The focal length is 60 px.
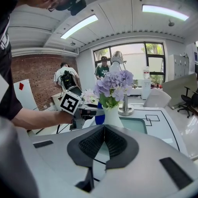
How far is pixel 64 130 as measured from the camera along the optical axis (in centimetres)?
37.9

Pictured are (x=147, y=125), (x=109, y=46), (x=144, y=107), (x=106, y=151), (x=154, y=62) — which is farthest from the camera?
(x=109, y=46)

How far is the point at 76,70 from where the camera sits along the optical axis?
3302 mm

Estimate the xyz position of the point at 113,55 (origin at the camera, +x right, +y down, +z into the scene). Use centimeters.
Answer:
(6.5, -20.1, 22.7)

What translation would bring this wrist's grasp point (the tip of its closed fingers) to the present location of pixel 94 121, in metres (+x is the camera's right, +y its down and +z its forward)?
(-0.043, 0.115, 0.305)

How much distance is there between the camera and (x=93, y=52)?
2719mm

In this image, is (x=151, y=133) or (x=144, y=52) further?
(x=144, y=52)

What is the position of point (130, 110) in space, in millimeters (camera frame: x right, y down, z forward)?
(248, 91, 425)

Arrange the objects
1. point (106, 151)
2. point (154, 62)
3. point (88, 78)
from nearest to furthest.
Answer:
point (106, 151) < point (154, 62) < point (88, 78)

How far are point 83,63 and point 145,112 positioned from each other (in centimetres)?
364.4

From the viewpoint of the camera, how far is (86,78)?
129.38 inches

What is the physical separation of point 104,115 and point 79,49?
3849mm

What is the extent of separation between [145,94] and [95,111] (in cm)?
254.5

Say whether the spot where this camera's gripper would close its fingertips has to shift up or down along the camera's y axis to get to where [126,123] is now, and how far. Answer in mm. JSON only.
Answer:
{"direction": "down", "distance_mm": 111}

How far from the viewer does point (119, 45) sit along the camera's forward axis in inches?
82.41

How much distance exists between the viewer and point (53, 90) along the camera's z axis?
2256mm

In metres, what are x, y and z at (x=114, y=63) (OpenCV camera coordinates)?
(0.067, -0.159, 0.230)

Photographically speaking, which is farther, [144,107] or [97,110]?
[144,107]

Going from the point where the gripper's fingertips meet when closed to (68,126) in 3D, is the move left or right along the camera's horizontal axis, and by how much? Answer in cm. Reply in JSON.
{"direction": "left", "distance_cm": 23.7}

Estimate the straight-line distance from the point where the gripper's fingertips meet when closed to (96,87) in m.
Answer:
0.096

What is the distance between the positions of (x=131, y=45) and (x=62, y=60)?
3.420m

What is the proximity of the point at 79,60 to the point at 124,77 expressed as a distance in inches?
152.32

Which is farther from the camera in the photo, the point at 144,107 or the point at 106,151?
the point at 144,107

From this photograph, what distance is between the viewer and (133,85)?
8.582 feet

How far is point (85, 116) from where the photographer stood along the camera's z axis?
0.787 feet

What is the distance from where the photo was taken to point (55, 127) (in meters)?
1.521

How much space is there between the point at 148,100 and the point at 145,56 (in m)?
2.524
